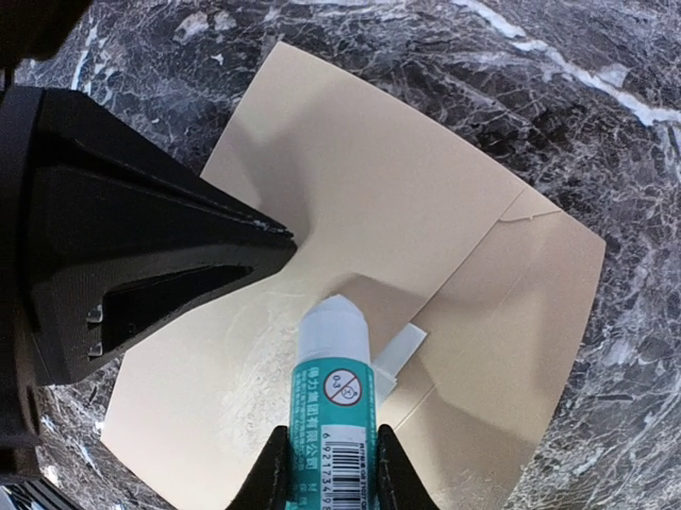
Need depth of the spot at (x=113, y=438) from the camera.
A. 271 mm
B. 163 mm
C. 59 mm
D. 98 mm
B.
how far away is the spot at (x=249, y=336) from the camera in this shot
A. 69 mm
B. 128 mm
B.
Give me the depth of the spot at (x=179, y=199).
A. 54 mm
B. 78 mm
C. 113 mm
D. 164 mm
B.
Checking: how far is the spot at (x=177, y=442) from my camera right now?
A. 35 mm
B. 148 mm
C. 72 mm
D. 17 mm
B.
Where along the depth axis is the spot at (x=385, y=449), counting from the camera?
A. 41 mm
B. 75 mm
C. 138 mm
B.
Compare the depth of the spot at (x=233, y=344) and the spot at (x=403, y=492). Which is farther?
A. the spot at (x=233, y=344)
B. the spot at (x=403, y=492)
A.
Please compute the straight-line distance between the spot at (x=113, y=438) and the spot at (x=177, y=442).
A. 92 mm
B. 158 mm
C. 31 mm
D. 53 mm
D.
